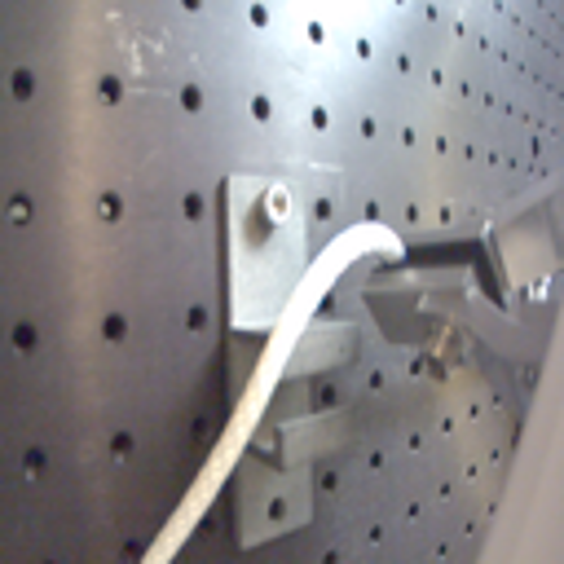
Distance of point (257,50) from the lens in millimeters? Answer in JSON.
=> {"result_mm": 141}
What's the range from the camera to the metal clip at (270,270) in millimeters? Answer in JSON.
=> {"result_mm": 141}
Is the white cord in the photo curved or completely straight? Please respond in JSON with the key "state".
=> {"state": "curved"}
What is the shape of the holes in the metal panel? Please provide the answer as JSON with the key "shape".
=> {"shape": "round"}
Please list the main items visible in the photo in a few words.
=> Perforated metal panel, metal bracket, screw, white cord, metallic gripper
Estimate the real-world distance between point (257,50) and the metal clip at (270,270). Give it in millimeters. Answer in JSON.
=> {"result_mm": 53}
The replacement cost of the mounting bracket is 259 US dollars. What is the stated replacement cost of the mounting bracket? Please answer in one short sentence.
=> The stated replacement cost of the mounting bracket is 259 US dollars.
